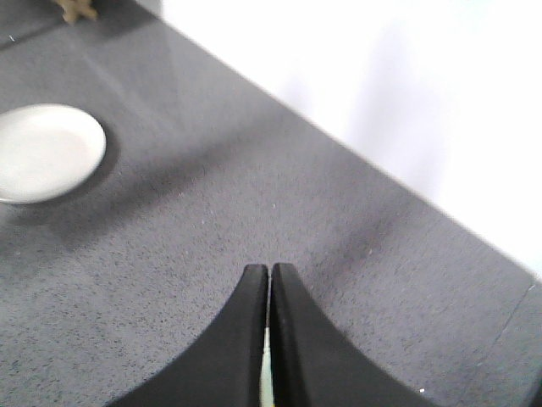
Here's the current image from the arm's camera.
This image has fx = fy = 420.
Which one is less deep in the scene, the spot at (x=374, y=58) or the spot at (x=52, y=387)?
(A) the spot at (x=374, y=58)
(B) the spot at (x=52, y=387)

B

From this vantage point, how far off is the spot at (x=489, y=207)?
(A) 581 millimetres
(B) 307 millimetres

A

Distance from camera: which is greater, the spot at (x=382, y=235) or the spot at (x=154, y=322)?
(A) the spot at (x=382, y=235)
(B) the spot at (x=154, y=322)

A

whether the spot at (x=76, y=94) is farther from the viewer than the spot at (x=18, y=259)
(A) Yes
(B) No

A

